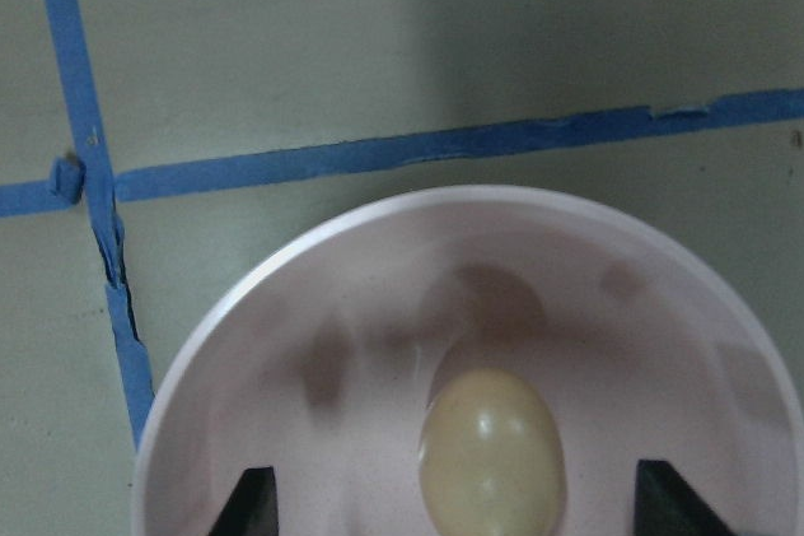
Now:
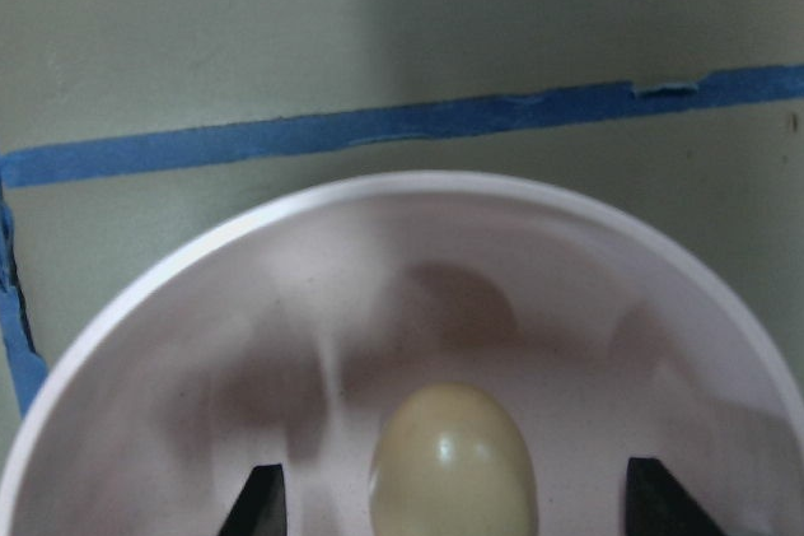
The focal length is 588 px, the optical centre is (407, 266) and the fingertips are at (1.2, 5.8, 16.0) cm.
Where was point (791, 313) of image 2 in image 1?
[792, 314]
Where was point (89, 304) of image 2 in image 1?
[184, 298]
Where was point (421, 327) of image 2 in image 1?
[465, 320]
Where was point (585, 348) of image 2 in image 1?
[610, 340]
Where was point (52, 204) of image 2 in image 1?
[156, 215]
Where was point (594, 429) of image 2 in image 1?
[619, 412]
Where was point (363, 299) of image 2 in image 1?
[415, 295]
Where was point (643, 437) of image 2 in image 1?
[663, 421]
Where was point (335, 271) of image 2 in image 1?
[391, 272]
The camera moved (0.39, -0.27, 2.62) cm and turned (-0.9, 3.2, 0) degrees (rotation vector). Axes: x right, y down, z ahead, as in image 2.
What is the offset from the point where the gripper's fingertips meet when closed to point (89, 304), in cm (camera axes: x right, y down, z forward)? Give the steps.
Same point in image 1: (184, 298)
Lens distortion: small
With the camera's turn undone = (184, 298) rotated by (0.9, -3.2, 0) degrees = (146, 289)
Parallax in x = 146 - 89 = 57 px
Pixels from centre = 146 - 407 = -261 px
Depth = (focal length * move right - pixels from centre * move ahead) / parallax = (588 * 0.39 - (-261) * 2.62) / 57 = (229.32 - (-683.82)) / 57 = 913.14 / 57 = 16.0 cm
Right of the camera = (x - centre x) * depth / focal length = (89 - 407) * 16.0 / 588 = -8.7 cm
Down from the camera = (y - centre y) * depth / focal length = (304 - 266) * 16.0 / 588 = 1.0 cm
From the fingertips = (right, down, depth) - fingertips = (-8.7, 1.0, 16.0) - (1.2, 5.8, 16.0) = (-9.9, -4.8, 0.0) cm
Would closing now pinch that exact spot? no
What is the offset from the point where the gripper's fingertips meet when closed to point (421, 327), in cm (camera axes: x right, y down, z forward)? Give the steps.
Same point in image 1: (465, 320)
Lens distortion: small
With the camera's turn undone = (465, 320) rotated by (0.9, -3.2, 0) degrees = (432, 311)
Parallax in y = 311 - 327 = -16 px
Pixels from centre = 311 - 266 = 45 px
Depth = (focal length * move down - pixels from centre * move ahead) / parallax = (588 * (-0.27) - 45 * 2.62) / (-16) = (-158.76 - 117.9) / (-16) = -276.66 / (-16) = 17.3 cm
Right of the camera = (x - centre x) * depth / focal length = (421 - 407) * 17.3 / 588 = 0.4 cm
Down from the camera = (y - centre y) * depth / focal length = (327 - 266) * 17.3 / 588 = 1.8 cm
From the fingertips = (right, down, depth) - fingertips = (0.4, 1.8, 17.3) - (1.2, 5.8, 16.0) = (-0.8, -4.0, 1.3) cm
Would closing now pinch that exact spot? no
